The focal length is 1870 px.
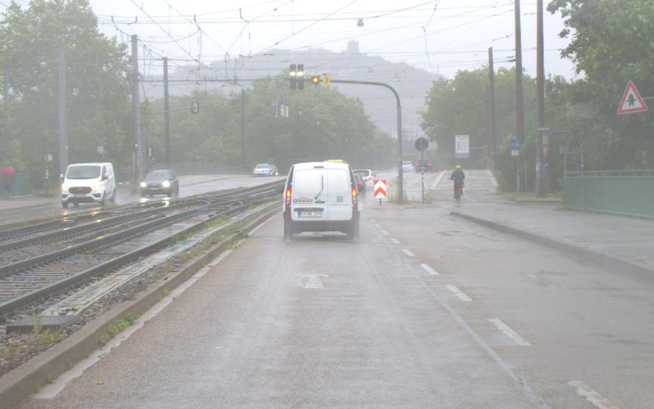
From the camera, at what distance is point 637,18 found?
55.8m

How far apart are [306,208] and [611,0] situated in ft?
61.8

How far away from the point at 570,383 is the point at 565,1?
52.1 m

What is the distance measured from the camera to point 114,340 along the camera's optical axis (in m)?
16.5

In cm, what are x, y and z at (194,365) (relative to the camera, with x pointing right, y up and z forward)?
(-104, -126, 1473)

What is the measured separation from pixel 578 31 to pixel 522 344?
162 feet

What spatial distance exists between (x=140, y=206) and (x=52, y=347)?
2171 inches

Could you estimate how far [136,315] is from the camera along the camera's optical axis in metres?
18.8

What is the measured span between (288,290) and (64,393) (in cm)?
1144

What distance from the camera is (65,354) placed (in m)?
14.3

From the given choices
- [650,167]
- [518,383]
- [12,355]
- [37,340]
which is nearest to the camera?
[518,383]

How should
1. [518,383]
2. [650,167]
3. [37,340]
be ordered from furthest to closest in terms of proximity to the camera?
[650,167] > [37,340] > [518,383]

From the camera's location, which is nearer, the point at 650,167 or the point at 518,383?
the point at 518,383

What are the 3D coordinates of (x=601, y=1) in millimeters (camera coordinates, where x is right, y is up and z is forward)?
(9363, 6877, 63630)

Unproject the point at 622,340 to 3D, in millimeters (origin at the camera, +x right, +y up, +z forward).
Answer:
(2757, -1258, 17420)

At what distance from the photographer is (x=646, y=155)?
185ft

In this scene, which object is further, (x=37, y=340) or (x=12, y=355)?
(x=37, y=340)

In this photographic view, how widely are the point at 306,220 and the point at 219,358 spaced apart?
26834mm

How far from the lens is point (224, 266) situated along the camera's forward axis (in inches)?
1173

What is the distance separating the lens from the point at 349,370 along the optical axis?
14.5 meters

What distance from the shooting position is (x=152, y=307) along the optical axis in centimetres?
1989

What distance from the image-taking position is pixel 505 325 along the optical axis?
61.5ft
